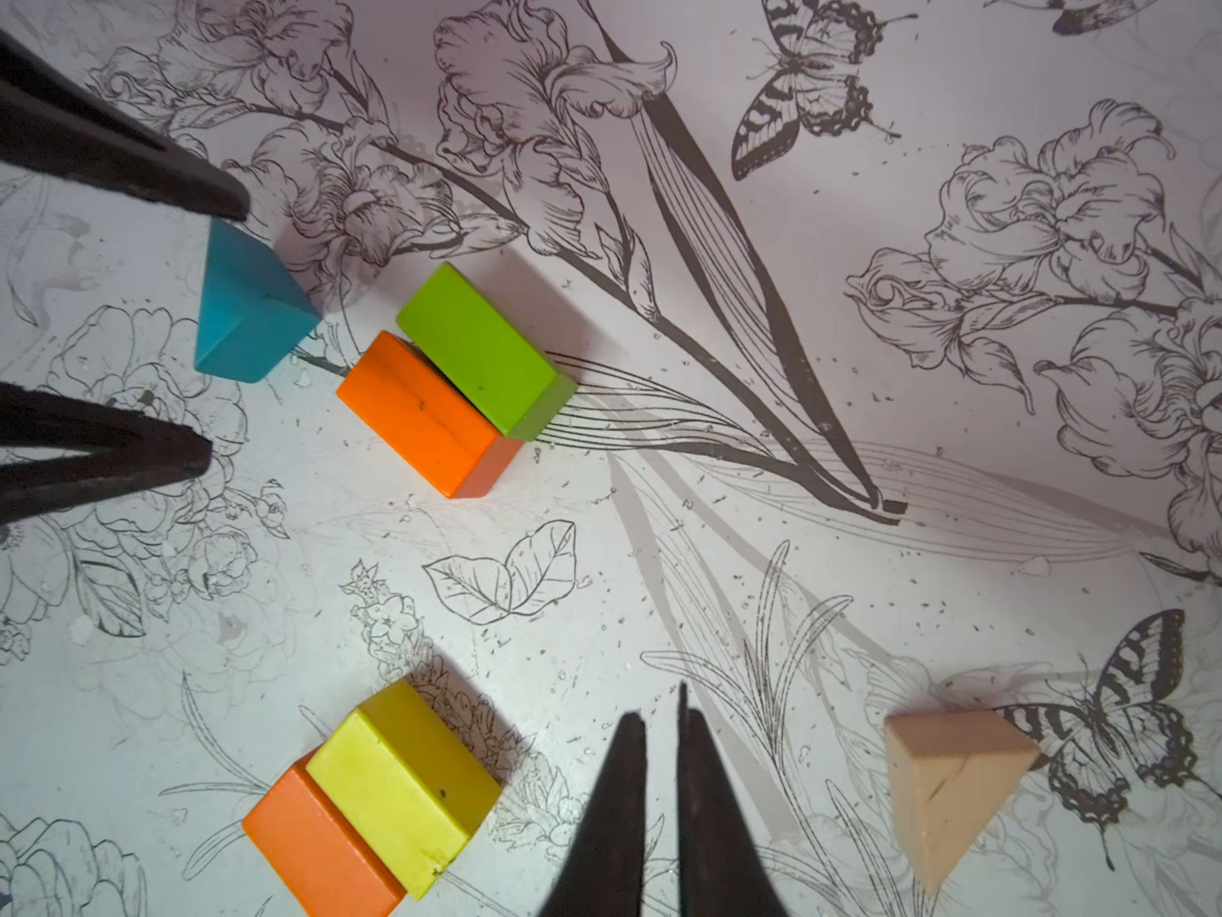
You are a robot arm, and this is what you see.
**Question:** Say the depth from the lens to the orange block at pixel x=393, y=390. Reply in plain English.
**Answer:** That's 7.6 inches.

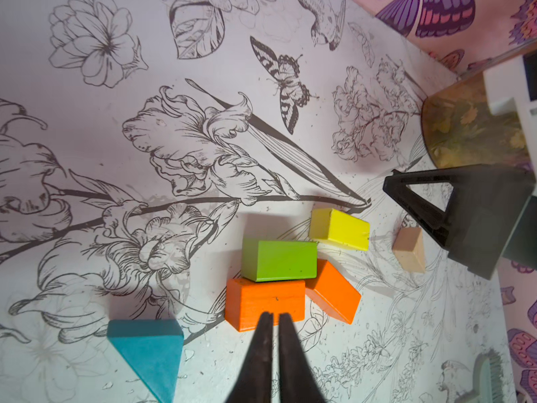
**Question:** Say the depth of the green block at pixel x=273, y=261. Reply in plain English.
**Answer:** That's 7.1 inches.

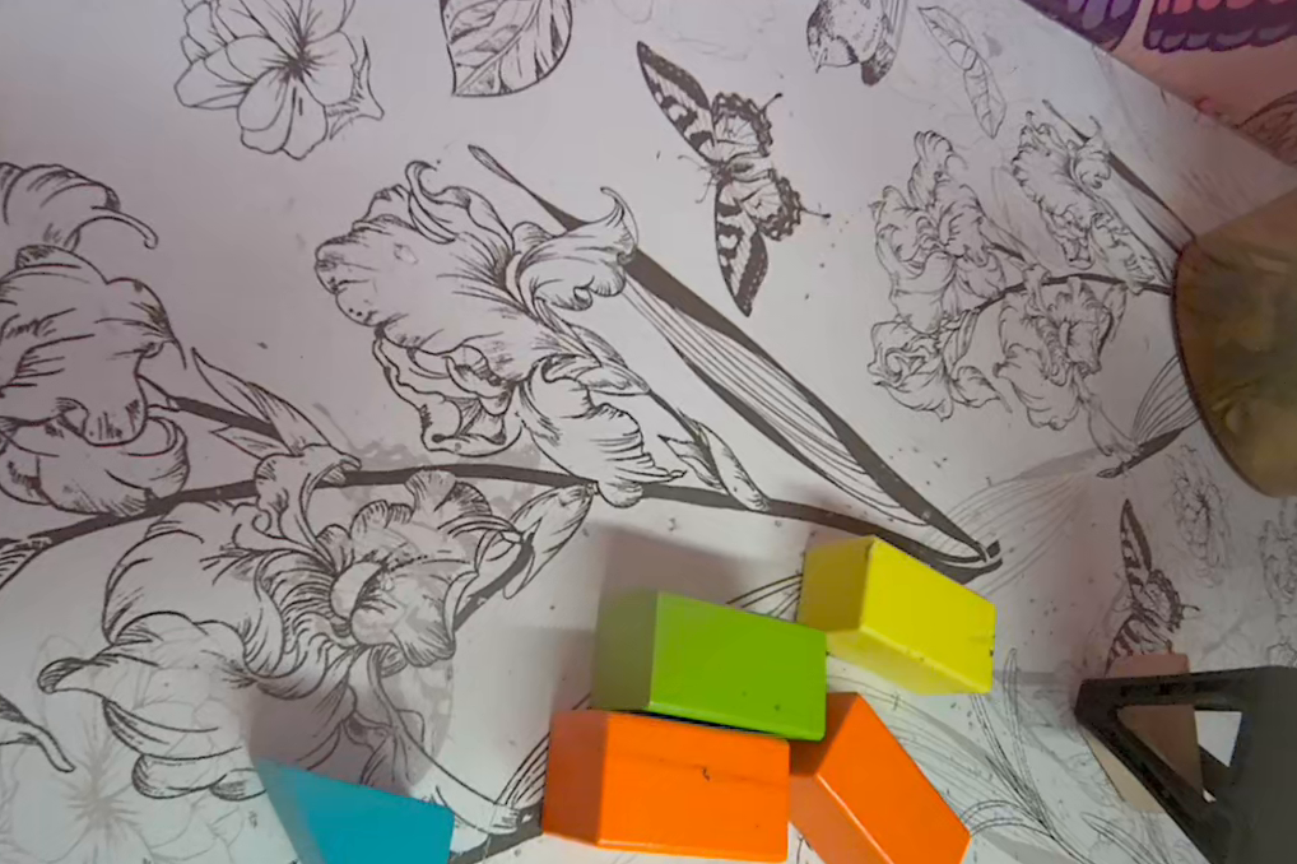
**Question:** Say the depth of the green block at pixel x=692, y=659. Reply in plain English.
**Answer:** That's 9.1 inches.

